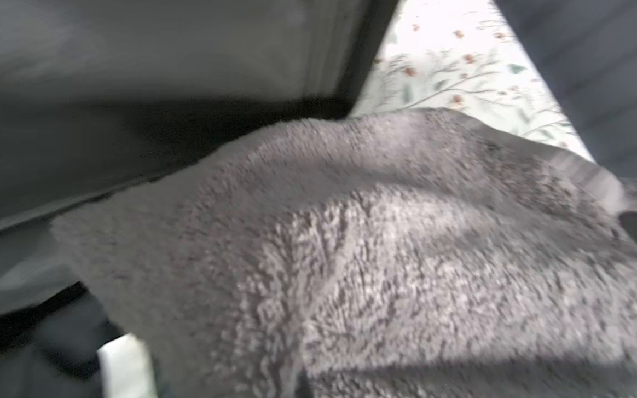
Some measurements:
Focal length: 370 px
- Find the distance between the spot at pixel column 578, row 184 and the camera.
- 243 mm
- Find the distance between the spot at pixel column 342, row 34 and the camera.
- 233 mm
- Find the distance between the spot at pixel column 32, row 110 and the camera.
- 163 mm
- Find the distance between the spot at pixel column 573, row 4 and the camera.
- 583 mm
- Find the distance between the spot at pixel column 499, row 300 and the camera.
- 147 mm
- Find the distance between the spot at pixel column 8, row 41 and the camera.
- 129 mm
